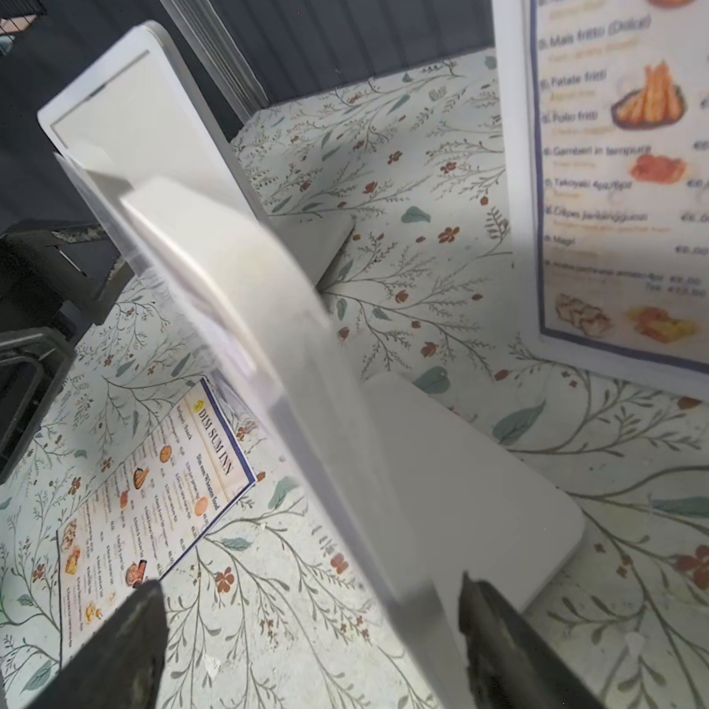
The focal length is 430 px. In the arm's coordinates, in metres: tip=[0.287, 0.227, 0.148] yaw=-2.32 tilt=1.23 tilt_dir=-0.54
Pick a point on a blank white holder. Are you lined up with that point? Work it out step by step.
Blank white holder: at (434, 504)
Where the gripper would land if it went straight down: (484, 679)
Error right in the picture ~ -0.009 m
Error up in the picture ~ 0.075 m
Picture right, in the arm's axes = (cos(yaw), sin(yaw)) = (cos(-2.32), sin(-2.32)) = (-0.681, -0.732)
Picture up, in the arm's axes = (-sin(yaw), cos(yaw)) = (0.732, -0.681)
Move = error right * picture right + error up * picture up = -0.009 * (-0.681, -0.732) + 0.075 * (0.732, -0.681) = (0.061, -0.044) m
New position = tip + move = (0.287, 0.227) + (0.061, -0.044) = (0.348, 0.183) m
Length of the move = sqrt(0.061**2 + (-0.044)**2) = 0.075 m
Lined up (within 0.02 m)? 0.075 >= 0.02, so no
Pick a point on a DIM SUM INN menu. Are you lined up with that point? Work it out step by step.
DIM SUM INN menu: at (141, 520)
Where the gripper would land if it went straight down: (484, 679)
Error right in the picture ~ -0.253 m
Error up in the picture ~ 0.114 m
Picture right, in the arm's axes = (cos(yaw), sin(yaw)) = (cos(-2.32), sin(-2.32)) = (-0.681, -0.732)
Picture up, in the arm's axes = (-sin(yaw), cos(yaw)) = (0.732, -0.681)
Move = error right * picture right + error up * picture up = -0.253 * (-0.681, -0.732) + 0.114 * (0.732, -0.681) = (0.256, 0.108) m
New position = tip + move = (0.287, 0.227) + (0.256, 0.108) = (0.543, 0.335) m
Length of the move = sqrt(0.256**2 + 0.108**2) = 0.278 m
Lined up (within 0.02 m)? 0.278 >= 0.02, so no
